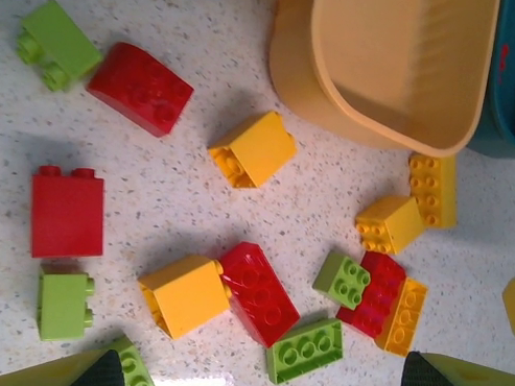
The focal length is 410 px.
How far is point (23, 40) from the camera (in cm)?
18.1
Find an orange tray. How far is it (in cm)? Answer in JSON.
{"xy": [392, 47], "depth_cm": 33.4}
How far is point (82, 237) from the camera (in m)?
0.195
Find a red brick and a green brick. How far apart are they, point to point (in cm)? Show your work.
Red brick: pixel (259, 293), depth ≈ 26.1 cm
Green brick: pixel (305, 351), depth ≈ 30.4 cm
Offset in the image plane ≈ 6.1 cm
Depth offset = 30.4 − 26.1 = 4.3 cm
Distance = √(offset in the image plane² + depth offset²) = √(6.1² + 4.3²) = 7.5 cm
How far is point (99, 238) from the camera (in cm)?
19.9
